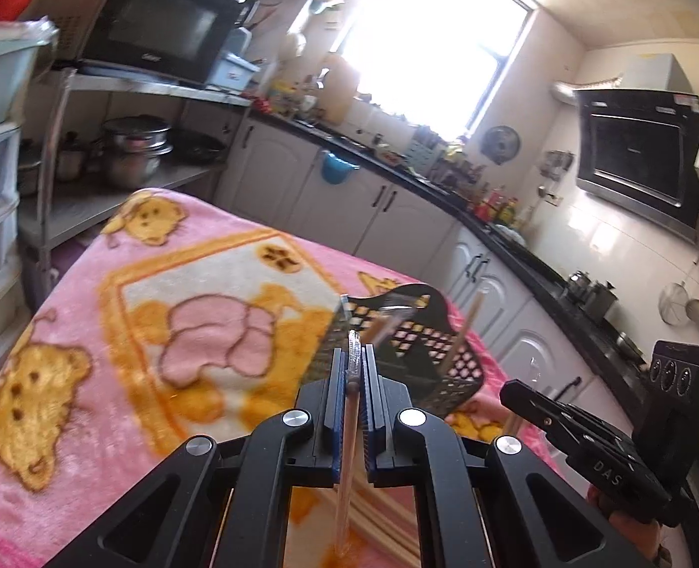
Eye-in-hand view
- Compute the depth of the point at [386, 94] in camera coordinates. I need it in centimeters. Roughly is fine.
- Approximately 185 centimeters.
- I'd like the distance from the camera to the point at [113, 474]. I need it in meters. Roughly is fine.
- Approximately 0.15 meters.
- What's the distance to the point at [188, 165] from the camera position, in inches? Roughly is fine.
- Approximately 45 inches.
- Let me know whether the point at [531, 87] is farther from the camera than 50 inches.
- Yes.
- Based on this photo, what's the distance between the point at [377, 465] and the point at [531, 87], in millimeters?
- Approximately 2600 millimeters.
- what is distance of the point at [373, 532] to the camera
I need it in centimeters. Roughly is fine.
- Approximately 21 centimeters.
